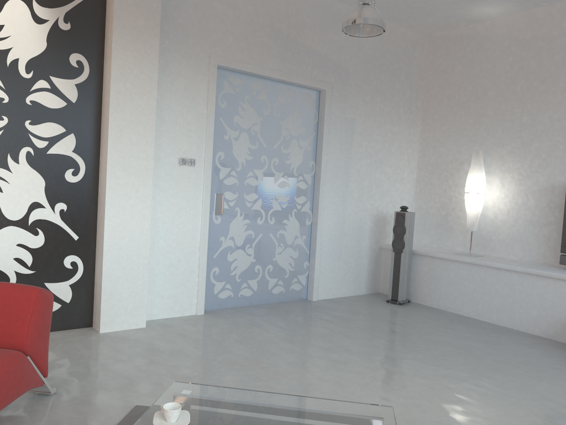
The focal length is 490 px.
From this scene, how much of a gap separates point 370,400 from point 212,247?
2.46 m

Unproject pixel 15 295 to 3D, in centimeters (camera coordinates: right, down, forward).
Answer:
(-144, 45, 264)

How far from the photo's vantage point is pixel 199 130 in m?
4.75

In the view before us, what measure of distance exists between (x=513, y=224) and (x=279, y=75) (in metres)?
3.19

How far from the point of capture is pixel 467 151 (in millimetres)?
6187

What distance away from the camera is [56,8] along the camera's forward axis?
12.8 feet

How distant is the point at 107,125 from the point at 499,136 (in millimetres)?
4429

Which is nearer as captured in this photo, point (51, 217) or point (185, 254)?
point (51, 217)

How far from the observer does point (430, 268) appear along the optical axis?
5892mm

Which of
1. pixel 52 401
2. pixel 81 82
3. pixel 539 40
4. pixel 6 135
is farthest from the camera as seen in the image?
pixel 539 40

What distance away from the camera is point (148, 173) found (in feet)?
14.0

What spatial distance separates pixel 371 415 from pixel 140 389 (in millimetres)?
1541

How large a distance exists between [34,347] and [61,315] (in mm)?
1571

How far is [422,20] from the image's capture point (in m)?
6.12

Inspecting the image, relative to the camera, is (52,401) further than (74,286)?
No

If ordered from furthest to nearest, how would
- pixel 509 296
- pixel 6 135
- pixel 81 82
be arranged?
1. pixel 509 296
2. pixel 81 82
3. pixel 6 135

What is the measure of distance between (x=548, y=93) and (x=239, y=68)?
341 centimetres

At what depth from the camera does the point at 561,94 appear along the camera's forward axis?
5.31 metres

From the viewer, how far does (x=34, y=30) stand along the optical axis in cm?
382

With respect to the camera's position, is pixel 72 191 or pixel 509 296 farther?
pixel 509 296

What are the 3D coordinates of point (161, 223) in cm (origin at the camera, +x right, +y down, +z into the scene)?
(-113, 11, 458)

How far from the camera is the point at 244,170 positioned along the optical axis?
17.1ft

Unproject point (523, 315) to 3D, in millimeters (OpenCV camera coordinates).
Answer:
(2448, 1045, 4995)
